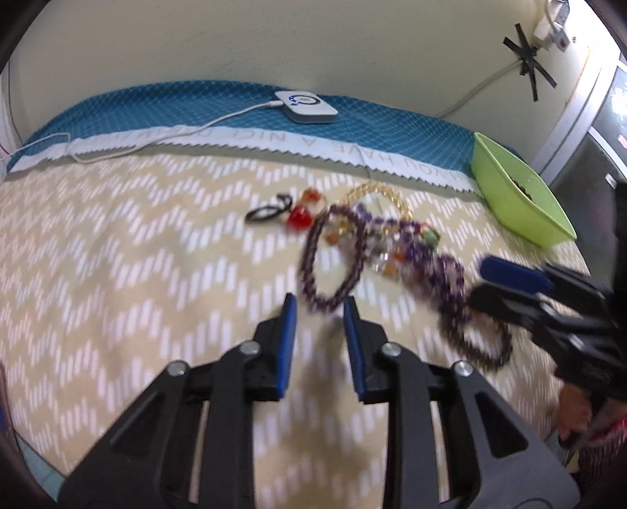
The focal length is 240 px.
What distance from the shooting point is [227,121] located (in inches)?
9.05

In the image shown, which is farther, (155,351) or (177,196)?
(177,196)

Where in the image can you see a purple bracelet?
(333,266)

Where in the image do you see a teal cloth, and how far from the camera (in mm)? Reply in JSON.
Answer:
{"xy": [195, 102], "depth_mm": 255}

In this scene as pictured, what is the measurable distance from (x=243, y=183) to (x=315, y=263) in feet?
0.275

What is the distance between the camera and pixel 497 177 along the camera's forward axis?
0.210 m

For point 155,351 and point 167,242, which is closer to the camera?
point 155,351

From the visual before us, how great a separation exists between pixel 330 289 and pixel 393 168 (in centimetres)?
15.7

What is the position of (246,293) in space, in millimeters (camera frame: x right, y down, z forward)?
(-37, 24, 124)

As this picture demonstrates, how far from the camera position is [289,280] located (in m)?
0.134

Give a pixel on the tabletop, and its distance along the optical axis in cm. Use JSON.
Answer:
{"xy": [117, 274], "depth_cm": 10.8}

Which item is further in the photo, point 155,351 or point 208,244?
point 208,244

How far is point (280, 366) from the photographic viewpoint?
7.2 cm

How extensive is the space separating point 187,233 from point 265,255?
0.175 feet

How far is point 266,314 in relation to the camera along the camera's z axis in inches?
4.71

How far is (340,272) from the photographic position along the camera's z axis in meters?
0.144

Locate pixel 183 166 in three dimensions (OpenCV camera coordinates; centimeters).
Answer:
(-11.1, -6.8, 17.2)

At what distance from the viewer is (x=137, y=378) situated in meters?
0.082

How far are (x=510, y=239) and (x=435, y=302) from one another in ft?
0.547

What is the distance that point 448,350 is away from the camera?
0.413 ft
